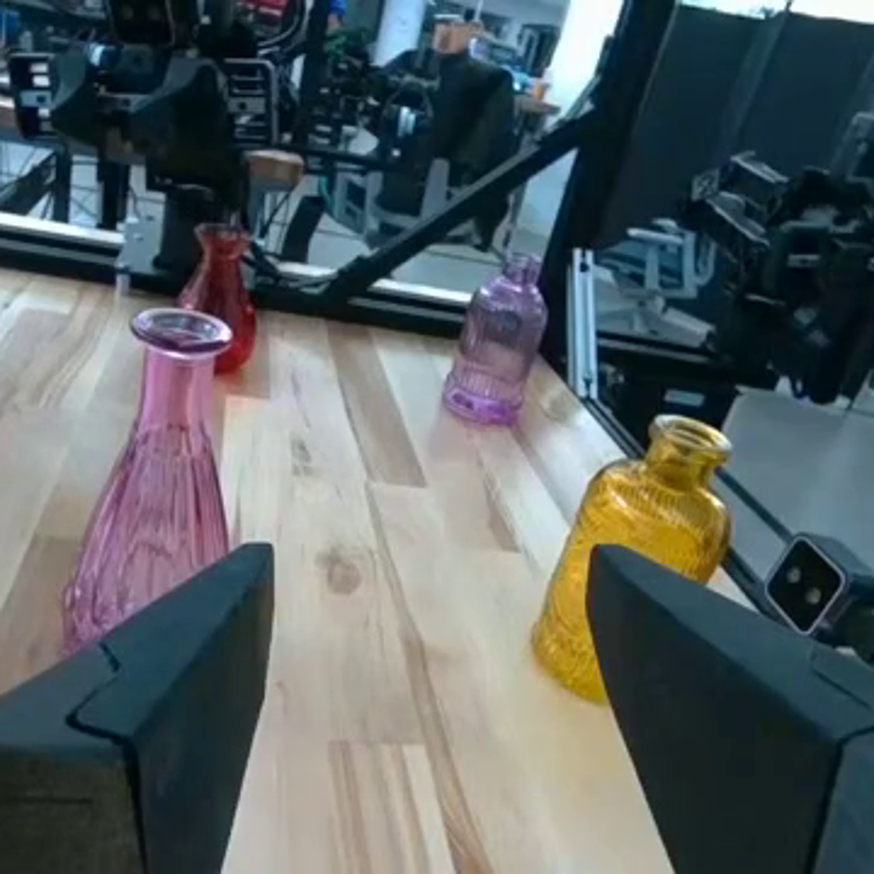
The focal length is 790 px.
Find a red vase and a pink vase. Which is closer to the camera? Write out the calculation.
Red vase: at (217, 239), depth ≈ 57.9 cm
Pink vase: at (159, 520), depth ≈ 28.0 cm
Depths: 28.0 < 57.9
Answer: pink vase
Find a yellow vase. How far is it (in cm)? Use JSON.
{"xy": [649, 511], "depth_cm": 32.9}
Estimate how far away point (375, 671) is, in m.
0.349
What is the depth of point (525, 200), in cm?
101.8
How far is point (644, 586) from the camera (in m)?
0.090
